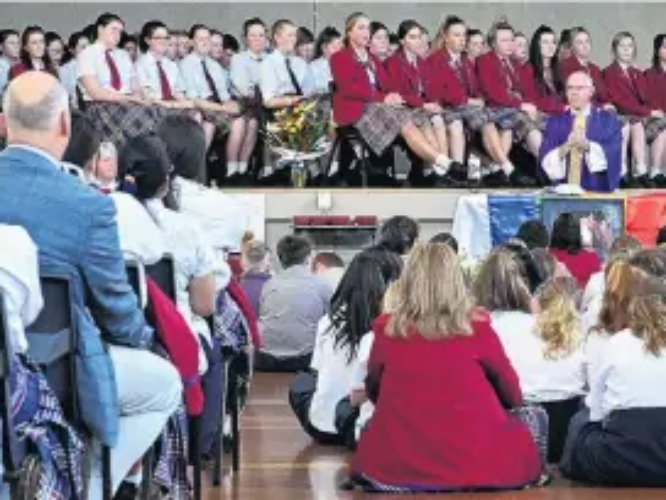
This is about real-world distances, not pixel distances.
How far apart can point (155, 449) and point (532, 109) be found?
11260 millimetres

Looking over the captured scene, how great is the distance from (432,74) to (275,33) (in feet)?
3.63

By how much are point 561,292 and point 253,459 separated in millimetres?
1376

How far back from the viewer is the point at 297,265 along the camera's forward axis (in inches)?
524

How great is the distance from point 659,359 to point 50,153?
3.37m

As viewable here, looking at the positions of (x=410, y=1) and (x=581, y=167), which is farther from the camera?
(x=410, y=1)

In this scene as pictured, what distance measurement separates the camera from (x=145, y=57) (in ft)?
55.1

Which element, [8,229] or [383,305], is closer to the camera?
[8,229]

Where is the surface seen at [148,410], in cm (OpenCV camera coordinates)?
(-42, 37, 587)

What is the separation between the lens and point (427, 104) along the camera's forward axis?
17117 mm

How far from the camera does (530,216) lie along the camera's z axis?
15808 millimetres

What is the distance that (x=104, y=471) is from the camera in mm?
5725

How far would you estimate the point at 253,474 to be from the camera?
9093 millimetres

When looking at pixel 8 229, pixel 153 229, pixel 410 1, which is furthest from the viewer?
pixel 410 1

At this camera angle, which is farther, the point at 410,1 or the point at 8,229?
the point at 410,1

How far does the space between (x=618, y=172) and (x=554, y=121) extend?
1.82ft

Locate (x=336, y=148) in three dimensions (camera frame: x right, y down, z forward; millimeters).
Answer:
(25, -680, 17104)

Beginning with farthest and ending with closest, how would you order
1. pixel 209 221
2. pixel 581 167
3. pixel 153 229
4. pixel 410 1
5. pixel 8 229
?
pixel 410 1 > pixel 581 167 > pixel 209 221 > pixel 153 229 > pixel 8 229

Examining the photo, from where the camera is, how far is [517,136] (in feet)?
57.4

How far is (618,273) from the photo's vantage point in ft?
27.6

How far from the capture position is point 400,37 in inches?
684

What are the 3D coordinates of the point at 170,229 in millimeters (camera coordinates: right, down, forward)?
(-422, -54, 6659)

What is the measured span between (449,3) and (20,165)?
1483cm
